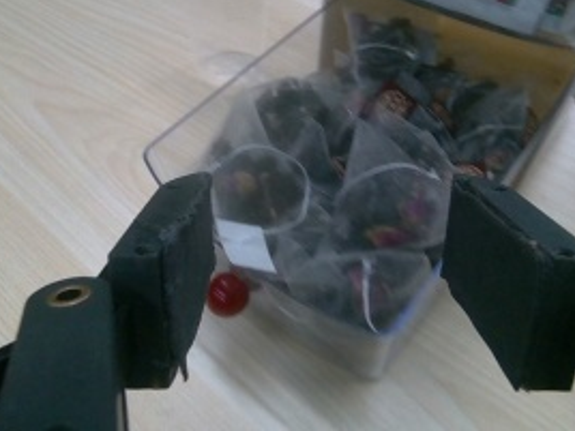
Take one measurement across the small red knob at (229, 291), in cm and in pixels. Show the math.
Actual span ≈ 1.7 cm
Edges: (229, 271), (229, 316)
Span in pixels = 316 - 271 = 45 px
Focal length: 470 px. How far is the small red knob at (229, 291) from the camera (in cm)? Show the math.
Depth = focal length × actual span / span in pixels = 470 × 1.7 / 45 = 17.8 cm
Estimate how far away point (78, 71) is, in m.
0.340
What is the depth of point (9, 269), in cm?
22.3
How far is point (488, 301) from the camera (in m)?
0.084
